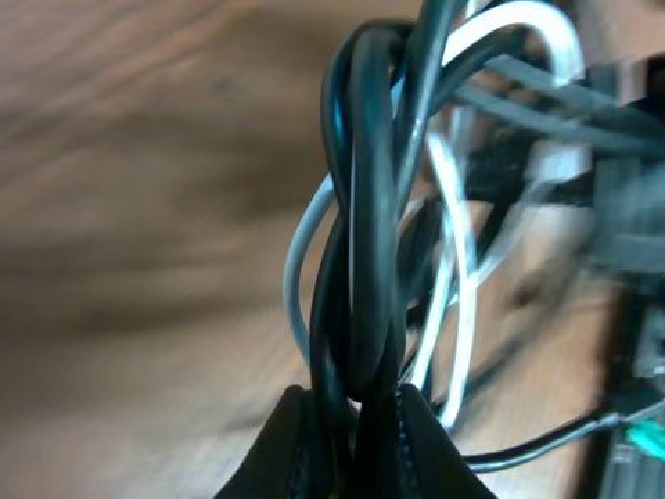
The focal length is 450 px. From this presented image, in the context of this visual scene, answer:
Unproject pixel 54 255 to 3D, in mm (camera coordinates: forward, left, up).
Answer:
(239, 144, -3)

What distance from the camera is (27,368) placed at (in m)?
0.22

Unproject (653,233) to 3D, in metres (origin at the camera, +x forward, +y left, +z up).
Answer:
(0.123, -0.091, 0.005)

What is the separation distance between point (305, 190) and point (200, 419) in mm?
153

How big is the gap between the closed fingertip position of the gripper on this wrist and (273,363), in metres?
0.17

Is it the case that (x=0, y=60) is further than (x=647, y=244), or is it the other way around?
(x=0, y=60)

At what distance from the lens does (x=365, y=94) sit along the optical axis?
0.08 meters

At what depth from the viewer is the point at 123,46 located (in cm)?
29.1

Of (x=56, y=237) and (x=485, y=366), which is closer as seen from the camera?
(x=56, y=237)

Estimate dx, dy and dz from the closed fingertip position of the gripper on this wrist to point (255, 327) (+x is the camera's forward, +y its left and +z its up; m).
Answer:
(0.168, 0.048, -0.012)

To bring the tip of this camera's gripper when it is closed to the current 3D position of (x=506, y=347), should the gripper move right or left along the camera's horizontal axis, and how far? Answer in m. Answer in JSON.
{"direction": "right", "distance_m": 0.123}

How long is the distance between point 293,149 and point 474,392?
8.16 inches

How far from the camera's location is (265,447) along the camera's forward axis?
6.7 centimetres

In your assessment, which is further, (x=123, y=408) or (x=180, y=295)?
(x=180, y=295)

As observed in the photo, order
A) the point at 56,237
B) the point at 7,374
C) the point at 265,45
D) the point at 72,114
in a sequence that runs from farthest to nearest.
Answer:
the point at 265,45
the point at 72,114
the point at 56,237
the point at 7,374

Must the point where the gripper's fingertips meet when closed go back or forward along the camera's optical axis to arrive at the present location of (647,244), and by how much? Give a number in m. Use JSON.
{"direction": "forward", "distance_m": 0.028}

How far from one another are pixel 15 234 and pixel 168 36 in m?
0.16

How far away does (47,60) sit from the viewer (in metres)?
0.27

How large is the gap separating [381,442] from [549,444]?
280 millimetres

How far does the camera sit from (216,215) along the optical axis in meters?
0.28

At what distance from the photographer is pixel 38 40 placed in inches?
10.75

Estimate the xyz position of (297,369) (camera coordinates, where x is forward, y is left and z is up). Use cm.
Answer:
(26.4, 2.0, -7.0)

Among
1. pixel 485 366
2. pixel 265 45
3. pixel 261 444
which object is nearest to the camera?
pixel 261 444

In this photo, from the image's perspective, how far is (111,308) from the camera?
24.0cm

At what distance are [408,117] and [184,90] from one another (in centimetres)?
25.2

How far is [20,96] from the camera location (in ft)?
0.85

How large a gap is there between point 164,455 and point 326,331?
18.4cm
